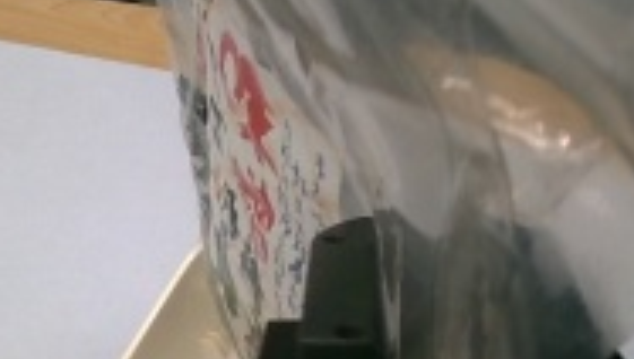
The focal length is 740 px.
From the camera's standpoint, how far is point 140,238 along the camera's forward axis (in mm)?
380

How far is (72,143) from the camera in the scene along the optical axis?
17.01 inches

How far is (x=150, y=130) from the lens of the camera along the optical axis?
0.430 m

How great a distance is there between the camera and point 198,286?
305mm

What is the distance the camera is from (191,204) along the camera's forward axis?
0.389 metres

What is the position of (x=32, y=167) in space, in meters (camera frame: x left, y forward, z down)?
(0.159, 0.423, -0.006)

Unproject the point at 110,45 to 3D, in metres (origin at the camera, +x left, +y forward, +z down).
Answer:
(0.135, 0.501, -0.088)

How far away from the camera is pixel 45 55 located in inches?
19.19

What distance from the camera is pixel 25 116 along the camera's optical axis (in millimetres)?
452

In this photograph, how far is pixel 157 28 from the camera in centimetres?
50.8

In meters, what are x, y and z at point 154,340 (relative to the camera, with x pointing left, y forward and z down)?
(0.062, 0.285, 0.062)

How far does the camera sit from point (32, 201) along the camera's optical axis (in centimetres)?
40.7
